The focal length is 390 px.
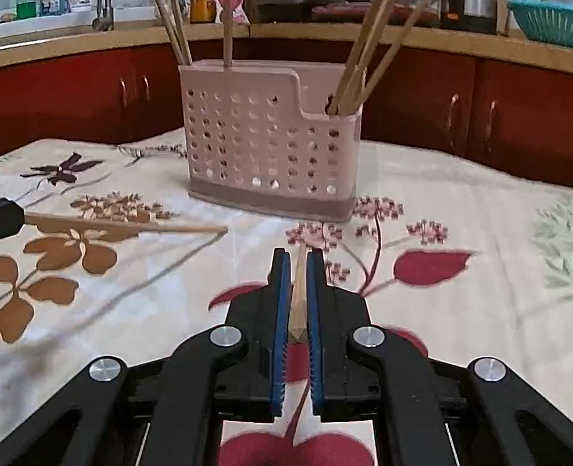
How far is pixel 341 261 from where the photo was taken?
1.073 feet

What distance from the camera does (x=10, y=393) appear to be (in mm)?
184

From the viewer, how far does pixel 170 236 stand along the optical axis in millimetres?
360

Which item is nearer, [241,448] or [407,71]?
[241,448]

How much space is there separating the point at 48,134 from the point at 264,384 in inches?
38.04

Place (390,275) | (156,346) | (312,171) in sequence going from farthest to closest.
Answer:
(312,171)
(390,275)
(156,346)

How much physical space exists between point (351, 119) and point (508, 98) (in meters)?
0.456

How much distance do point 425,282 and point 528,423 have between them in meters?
0.247

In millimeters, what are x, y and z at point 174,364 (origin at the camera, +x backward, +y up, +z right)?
(-75, -28, -23)

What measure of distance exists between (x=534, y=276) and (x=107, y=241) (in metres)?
0.393

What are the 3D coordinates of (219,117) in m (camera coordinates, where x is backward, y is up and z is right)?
(-0.367, 0.113, -0.067)

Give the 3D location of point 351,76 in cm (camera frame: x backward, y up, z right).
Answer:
(-29.4, 12.6, 5.3)

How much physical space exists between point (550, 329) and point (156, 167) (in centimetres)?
49.2

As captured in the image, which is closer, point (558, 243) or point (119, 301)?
point (119, 301)

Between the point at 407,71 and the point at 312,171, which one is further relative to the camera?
the point at 407,71

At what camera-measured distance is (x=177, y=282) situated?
0.980 ft

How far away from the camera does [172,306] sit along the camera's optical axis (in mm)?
272

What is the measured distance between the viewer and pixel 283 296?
0.101 m

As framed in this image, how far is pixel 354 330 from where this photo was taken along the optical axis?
86mm

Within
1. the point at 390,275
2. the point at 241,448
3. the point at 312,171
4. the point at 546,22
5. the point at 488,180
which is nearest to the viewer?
the point at 241,448

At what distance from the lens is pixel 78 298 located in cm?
27.2

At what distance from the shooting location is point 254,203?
0.400 m

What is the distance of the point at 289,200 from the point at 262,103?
0.099 meters
